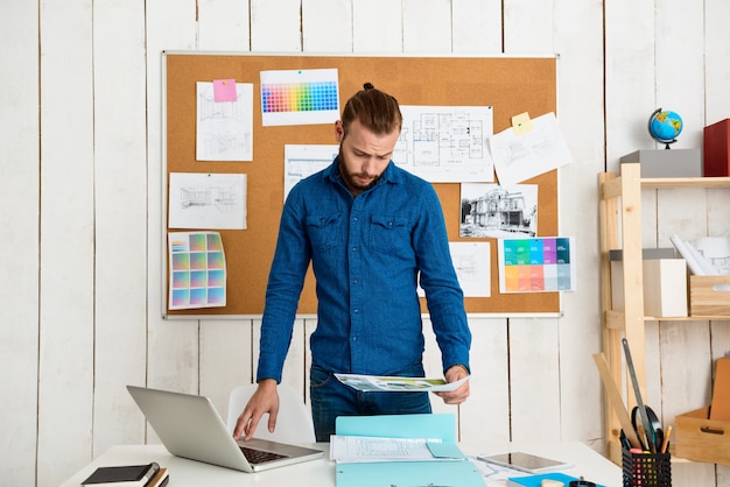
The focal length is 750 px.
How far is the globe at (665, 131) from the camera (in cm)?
273.4
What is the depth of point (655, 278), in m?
2.602
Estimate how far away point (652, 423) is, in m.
1.312
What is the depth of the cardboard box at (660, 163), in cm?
269.9
